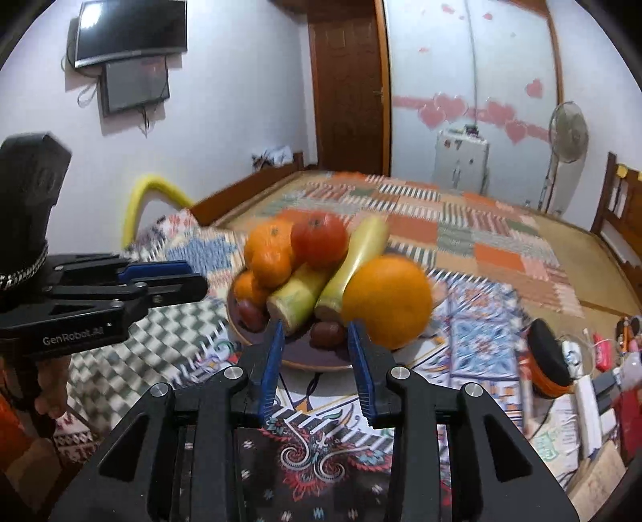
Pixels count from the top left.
(1) Depth check: is the spot at pixel (267, 100) in front of the spot at pixel (397, 314) from the camera's point of view? Answer in JSON.
Solution: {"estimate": false}
(2) the spot at pixel (221, 155) vs the spot at pixel (296, 95), which is further away
Answer in JSON.
Solution: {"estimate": "spot at pixel (296, 95)"}
(3) I want to know how far the spot at pixel (443, 276) is from the camera. Report lengths in meters. Answer in JSON.
Solution: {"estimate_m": 0.3}
(4) Under 3 metres from the camera, the spot at pixel (366, 113)? Answer in JSON.
Solution: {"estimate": true}
(5) How far is the spot at pixel (200, 180) from where the picture was taken? Report lengths in meters. Answer in JSON.
Solution: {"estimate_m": 1.4}
(6) Between the spot at pixel (267, 100) and the spot at pixel (443, 276), what's the distance? Report lengths in meters. Answer in JSON.
Solution: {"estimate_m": 2.2}
